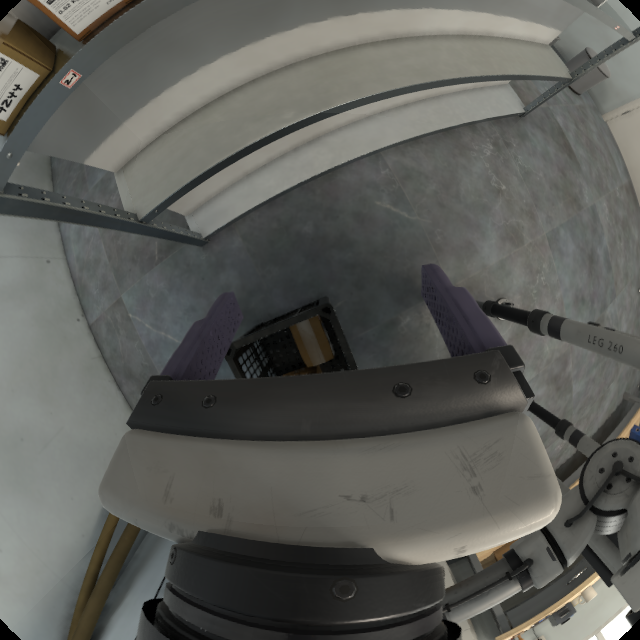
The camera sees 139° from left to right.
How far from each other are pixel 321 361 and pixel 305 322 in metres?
0.145

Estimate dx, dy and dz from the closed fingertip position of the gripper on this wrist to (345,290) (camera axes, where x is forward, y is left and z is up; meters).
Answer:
(0.810, -0.090, 0.092)

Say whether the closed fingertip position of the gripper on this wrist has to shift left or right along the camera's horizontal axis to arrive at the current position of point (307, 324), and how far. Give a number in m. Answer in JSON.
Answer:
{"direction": "left", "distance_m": 0.045}

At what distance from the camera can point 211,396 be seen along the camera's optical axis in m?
0.067

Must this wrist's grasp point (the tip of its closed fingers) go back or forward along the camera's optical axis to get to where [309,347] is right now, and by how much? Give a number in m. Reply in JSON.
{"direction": "forward", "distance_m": 0.729}

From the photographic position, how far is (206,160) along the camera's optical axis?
47.9 centimetres

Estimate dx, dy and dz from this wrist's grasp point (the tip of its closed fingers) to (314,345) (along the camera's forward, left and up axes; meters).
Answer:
(0.729, 0.022, -0.102)

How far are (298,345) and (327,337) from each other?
0.102m

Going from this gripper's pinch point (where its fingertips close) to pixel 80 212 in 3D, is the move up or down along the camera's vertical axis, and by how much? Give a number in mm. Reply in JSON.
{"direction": "up", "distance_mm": 183}

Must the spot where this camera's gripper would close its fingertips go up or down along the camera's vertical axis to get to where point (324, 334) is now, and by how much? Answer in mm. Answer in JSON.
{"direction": "down", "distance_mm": 64}

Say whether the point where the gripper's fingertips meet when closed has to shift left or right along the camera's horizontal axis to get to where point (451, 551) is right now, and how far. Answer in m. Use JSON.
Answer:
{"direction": "right", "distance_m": 0.018}

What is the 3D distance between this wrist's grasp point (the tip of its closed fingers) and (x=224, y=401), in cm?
9.9

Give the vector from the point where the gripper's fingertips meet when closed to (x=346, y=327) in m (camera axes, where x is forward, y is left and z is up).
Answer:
(0.832, -0.095, -0.044)

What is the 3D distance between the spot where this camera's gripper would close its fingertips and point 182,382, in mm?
98

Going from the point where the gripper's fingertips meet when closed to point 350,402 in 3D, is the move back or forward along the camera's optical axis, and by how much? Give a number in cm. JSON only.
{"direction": "back", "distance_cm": 9.3}

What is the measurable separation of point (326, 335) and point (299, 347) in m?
0.100

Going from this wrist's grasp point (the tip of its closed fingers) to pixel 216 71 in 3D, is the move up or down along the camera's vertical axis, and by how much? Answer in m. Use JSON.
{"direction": "up", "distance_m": 0.525}

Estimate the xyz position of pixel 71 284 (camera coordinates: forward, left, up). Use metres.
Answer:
(0.951, 1.319, 0.188)

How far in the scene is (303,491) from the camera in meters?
0.042

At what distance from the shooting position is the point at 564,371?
100.9cm
